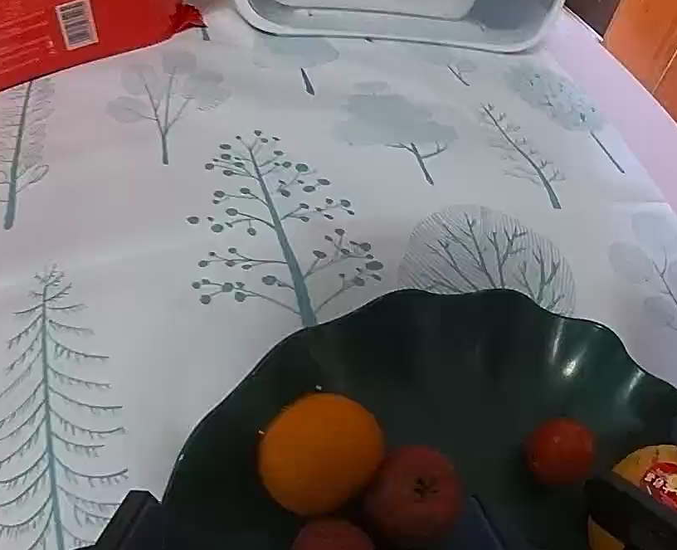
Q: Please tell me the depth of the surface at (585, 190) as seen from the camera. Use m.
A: I'd say 0.294 m.
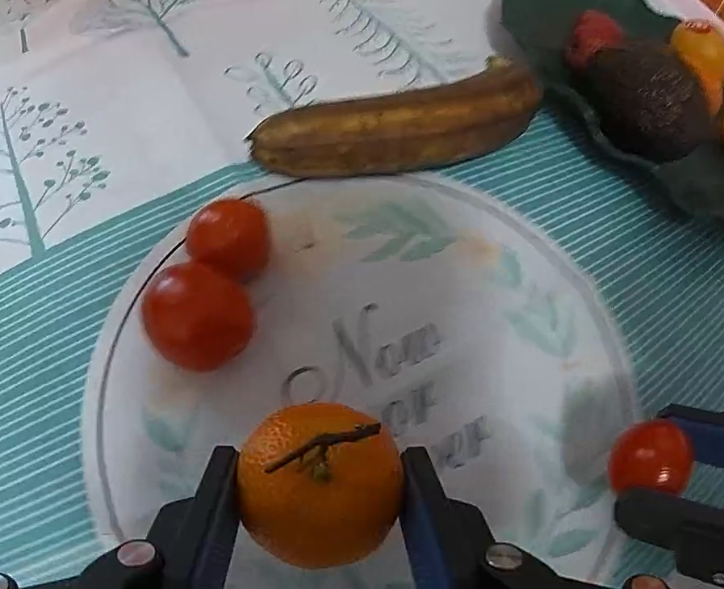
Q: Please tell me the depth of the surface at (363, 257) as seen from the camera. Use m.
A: I'd say 0.184 m.
